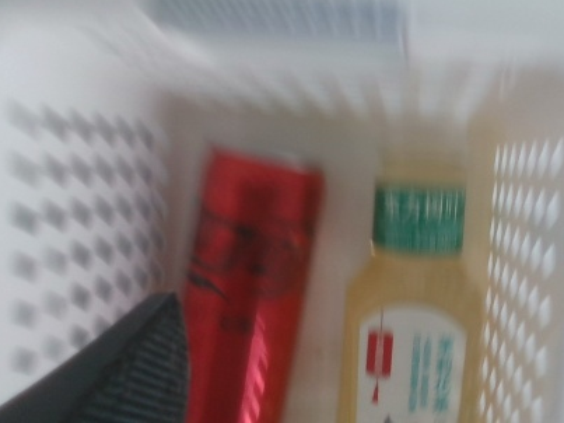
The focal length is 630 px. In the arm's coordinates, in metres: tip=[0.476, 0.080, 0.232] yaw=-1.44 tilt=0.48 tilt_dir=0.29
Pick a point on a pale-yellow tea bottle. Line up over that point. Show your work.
Pale-yellow tea bottle: at (414, 318)
Spot straight below the gripper: (412, 265)
Error right in the picture ≈ 0.002 m
Error up in the picture ≈ -0.016 m
Picture right, in the arm's axes = (cos(yaw), sin(yaw)) = (cos(-1.44), sin(-1.44)) = (0.130, -0.991)
Picture up, in the arm's axes = (-sin(yaw), cos(yaw)) = (0.991, 0.130)
Move = error right × picture right + error up × picture up = 0.002 × (0.130, -0.991) + (-0.016) × (0.991, 0.130) = (-0.016, -0.004) m
New position = tip + move = (0.476, 0.080) + (-0.016, -0.004) = (0.460, 0.076) m
Length of the move = √((-0.016)² + (-0.004)²) = 0.016 m
Lined up to begin with (within 0.02 m)? 0.016 < 0.02, so yes
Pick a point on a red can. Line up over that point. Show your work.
Red can: at (245, 285)
Spot straight below the gripper: (412, 265)
Error right in the picture ≈ -0.068 m
Error up in the picture ≈ -0.001 m
Picture right, in the arm's axes = (cos(yaw), sin(yaw)) = (cos(-1.44), sin(-1.44)) = (0.130, -0.991)
Picture up, in the arm's axes = (-sin(yaw), cos(yaw)) = (0.991, 0.130)
Move = error right × picture right + error up × picture up = -0.068 × (0.130, -0.991) + (-0.001) × (0.991, 0.130) = (-0.010, 0.067) m
New position = tip + move = (0.476, 0.080) + (-0.010, 0.067) = (0.466, 0.147) m
Length of the move = √((-0.010)² + 0.067²) = 0.068 m
Lined up to begin with (within 0.02 m)? 0.068 ≥ 0.02, so no
